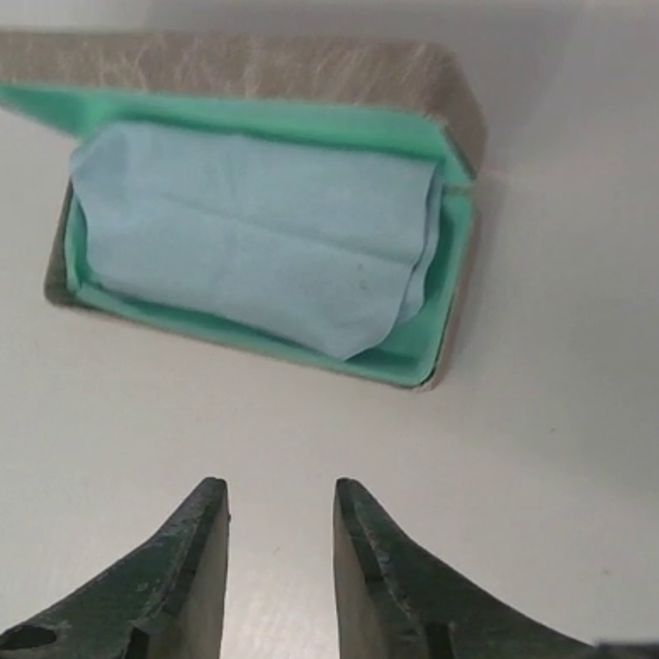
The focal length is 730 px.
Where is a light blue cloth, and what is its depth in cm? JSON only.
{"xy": [264, 233], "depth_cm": 26.3}
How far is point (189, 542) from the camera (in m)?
0.104
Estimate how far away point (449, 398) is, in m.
0.243
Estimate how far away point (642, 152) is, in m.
0.224
